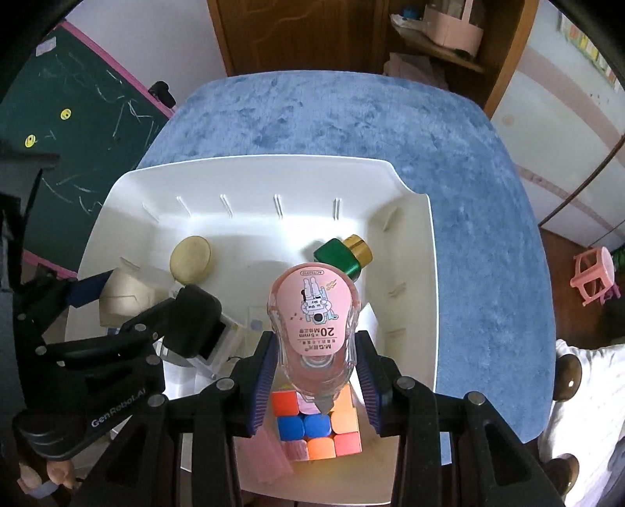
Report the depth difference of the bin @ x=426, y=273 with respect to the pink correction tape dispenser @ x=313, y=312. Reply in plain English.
Roughly 4.5 cm.

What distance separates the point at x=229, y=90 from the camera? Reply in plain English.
Maybe 36.1 cm.

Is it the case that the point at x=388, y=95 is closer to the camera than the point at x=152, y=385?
no

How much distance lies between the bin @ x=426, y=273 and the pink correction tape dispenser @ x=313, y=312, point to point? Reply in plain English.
Around 8.8 cm.

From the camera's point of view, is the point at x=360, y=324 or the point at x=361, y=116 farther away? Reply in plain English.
The point at x=361, y=116, by depth.

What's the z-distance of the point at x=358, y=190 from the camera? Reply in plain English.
19.9 cm.

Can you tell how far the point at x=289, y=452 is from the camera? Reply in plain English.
12.9 cm.

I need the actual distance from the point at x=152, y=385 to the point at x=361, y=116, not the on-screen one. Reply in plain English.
Somewhere around 39.7 cm.

